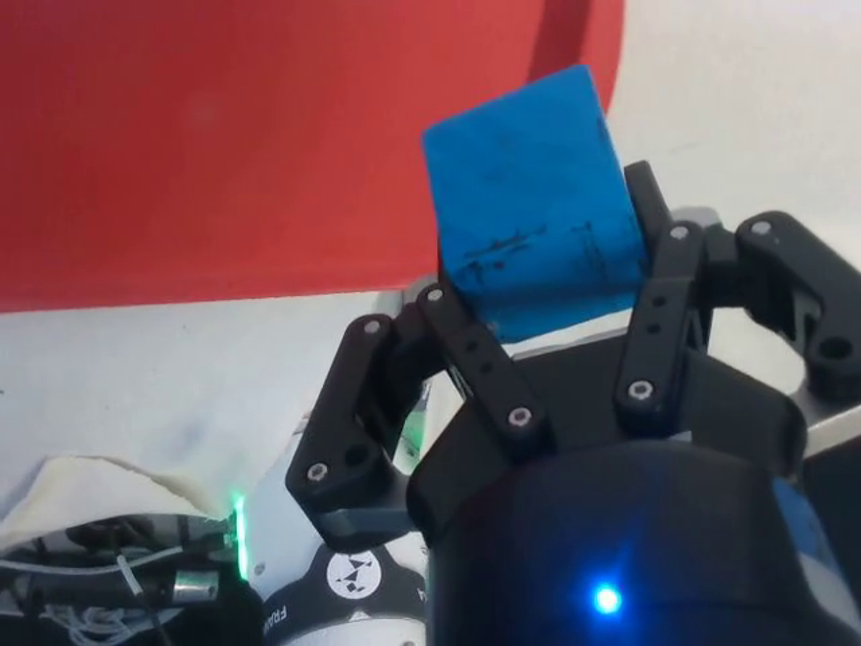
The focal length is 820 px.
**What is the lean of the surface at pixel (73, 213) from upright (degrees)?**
89 degrees

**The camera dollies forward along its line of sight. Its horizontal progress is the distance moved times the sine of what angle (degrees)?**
50 degrees

